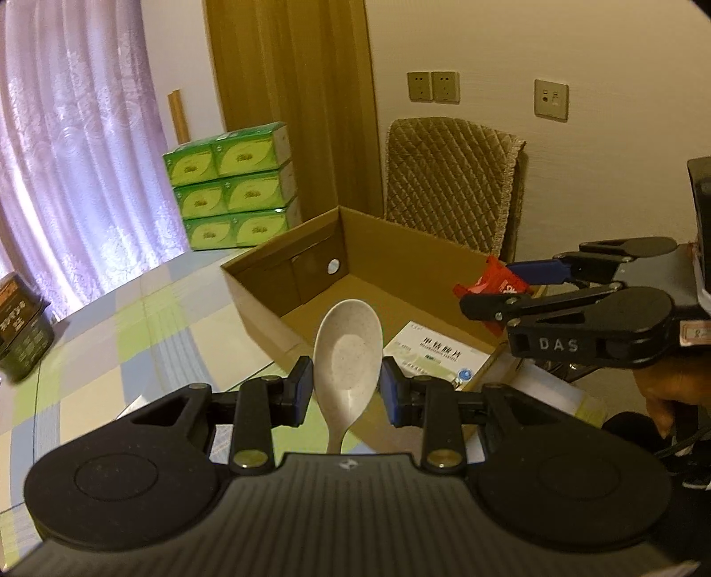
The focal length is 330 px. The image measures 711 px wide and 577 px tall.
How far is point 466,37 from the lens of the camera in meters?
0.619

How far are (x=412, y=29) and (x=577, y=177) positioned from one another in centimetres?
59.0

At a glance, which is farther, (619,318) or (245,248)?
(245,248)

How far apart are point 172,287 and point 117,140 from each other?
101.9 cm

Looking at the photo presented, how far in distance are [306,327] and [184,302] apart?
0.865 ft

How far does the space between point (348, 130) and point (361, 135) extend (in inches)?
2.48

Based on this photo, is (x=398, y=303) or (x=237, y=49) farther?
(x=237, y=49)

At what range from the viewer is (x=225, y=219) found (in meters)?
0.671

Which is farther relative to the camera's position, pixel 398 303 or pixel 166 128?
pixel 166 128

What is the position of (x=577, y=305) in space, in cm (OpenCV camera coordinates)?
(11.5, 1.1, 13.8)

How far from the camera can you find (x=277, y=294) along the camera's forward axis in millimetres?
487

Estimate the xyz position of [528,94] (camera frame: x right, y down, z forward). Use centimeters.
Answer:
(41.5, -43.7, 59.4)

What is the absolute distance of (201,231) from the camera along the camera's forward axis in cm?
69.6

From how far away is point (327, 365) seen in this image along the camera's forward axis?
6.10 inches

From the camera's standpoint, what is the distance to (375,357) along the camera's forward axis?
151 mm

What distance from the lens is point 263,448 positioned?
0.064 meters

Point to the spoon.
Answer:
(349, 350)

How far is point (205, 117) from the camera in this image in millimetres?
755

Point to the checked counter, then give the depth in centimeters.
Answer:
[133,337], 50.0 centimeters
